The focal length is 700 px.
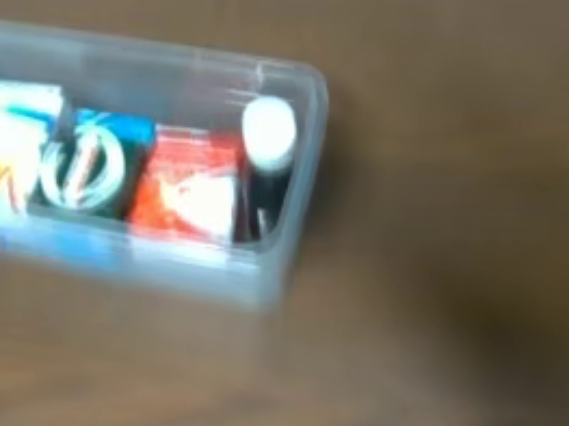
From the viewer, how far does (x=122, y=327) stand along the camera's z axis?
1.505 feet

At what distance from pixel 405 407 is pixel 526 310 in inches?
3.98

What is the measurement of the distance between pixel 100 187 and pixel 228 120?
4.12 inches

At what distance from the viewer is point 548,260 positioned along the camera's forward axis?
467 millimetres

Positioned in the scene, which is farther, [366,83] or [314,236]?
[366,83]

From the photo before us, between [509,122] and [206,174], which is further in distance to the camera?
[509,122]

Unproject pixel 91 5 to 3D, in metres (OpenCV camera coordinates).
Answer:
(-0.165, -0.178, 0.596)

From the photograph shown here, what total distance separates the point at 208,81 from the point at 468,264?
0.21 meters

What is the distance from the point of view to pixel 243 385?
0.44 metres

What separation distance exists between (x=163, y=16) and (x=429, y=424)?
0.39 metres

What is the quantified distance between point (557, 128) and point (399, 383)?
225mm

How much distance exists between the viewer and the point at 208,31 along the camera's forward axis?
0.58 metres

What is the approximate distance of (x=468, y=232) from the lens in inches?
18.88

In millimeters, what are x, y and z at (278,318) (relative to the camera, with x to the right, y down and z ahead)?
(-5, 69, 457)

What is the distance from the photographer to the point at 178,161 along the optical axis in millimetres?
471

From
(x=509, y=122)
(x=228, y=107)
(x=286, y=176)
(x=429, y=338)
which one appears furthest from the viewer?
(x=509, y=122)

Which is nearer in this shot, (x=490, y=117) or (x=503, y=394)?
(x=503, y=394)

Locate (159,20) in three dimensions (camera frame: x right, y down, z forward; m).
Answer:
(-0.105, -0.161, 0.584)

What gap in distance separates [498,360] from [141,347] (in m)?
0.23

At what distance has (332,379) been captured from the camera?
0.44m

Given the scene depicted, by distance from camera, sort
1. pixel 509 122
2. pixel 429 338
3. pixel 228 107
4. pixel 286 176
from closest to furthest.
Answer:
1. pixel 286 176
2. pixel 429 338
3. pixel 228 107
4. pixel 509 122

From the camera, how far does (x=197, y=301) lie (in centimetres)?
46.4

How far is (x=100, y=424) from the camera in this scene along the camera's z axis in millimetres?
429
